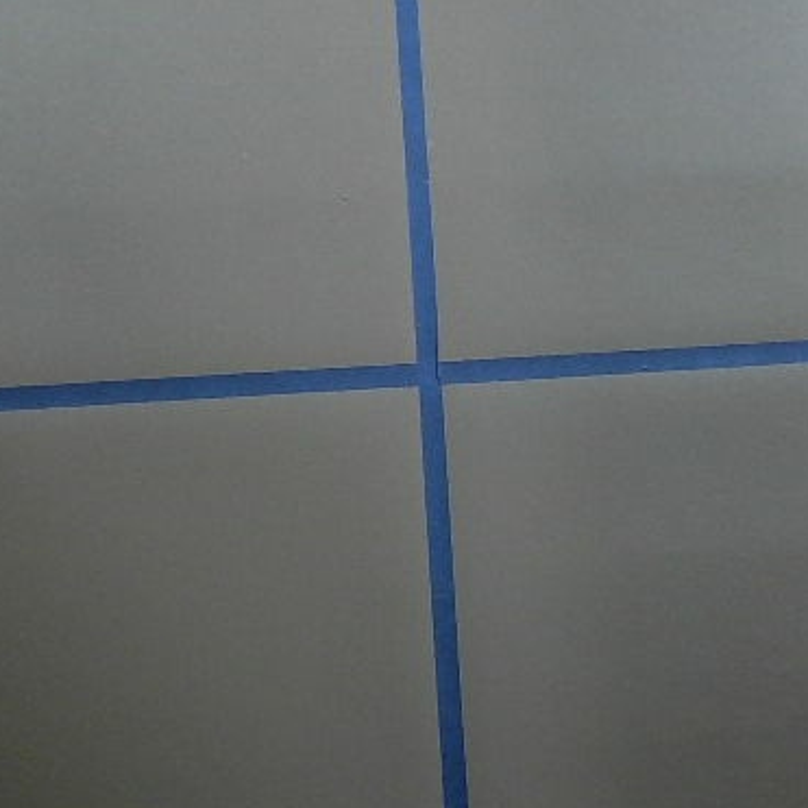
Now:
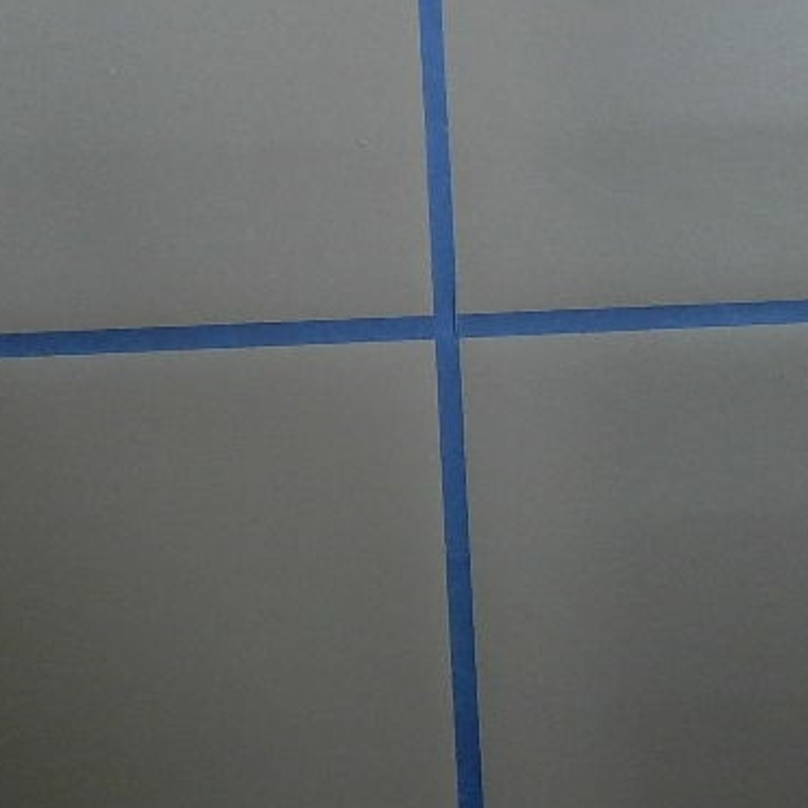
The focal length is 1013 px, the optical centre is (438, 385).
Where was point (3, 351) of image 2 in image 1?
[1, 404]
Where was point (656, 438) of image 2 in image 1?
[635, 480]
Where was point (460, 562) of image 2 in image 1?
[445, 604]
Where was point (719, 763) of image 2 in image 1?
[701, 797]
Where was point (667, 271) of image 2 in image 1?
[643, 316]
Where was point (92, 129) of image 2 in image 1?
[85, 188]
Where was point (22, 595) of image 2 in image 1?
[21, 641]
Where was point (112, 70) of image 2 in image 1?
[103, 131]
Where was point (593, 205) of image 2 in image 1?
[570, 254]
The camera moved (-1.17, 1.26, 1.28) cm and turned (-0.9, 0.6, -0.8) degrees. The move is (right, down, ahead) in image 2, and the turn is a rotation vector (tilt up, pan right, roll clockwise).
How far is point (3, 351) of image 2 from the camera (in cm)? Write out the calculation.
Match in image 1: (1, 404)
Lens distortion: small
Without the rotation = (1, 404) rotated by (0.9, -0.6, 0.8) degrees = (-12, 382)
Shift in y = 382 - 351 = 31 px
Pixels from centre = 382 - 385 = -3 px
Depth = (focal length × move down - pixels from centre × move ahead) / shift = (1013 × 1.26 - (-3) × 1.28) / 31 = (1276.38 - (-3.84)) / 31 = 1280.22 / 31 = 41.3 cm
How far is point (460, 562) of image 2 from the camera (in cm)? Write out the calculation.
Match in image 1: (445, 604)
Lens distortion: small
Without the rotation = (445, 604) rotated by (0.9, -0.6, 0.8) degrees = (431, 587)
Shift in x = 431 - 460 = -29 px
Pixels from centre = 431 - 438 = -7 px
Depth = (focal length × move right - pixels from centre × move ahead) / shift = (1013 × (-1.17) - (-7) × 1.28) / (-29) = (-1185.21 - (-8.96)) / (-29) = -1176.25 / (-29) = 40.6 cm
